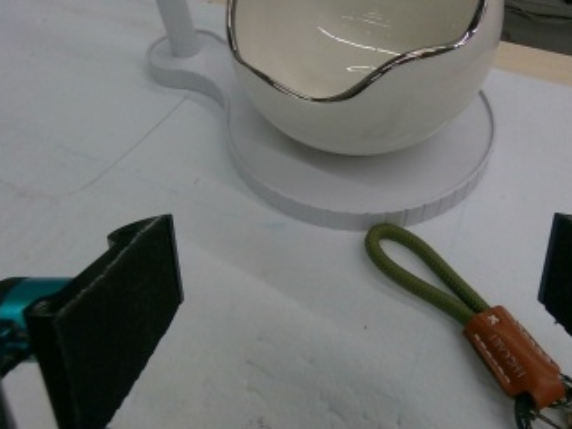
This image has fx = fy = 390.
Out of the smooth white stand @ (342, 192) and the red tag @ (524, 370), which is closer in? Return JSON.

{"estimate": "red tag"}

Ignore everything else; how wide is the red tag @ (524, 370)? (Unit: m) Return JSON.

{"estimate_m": 0.022}

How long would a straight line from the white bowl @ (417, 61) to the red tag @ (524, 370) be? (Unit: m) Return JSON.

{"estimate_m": 0.125}

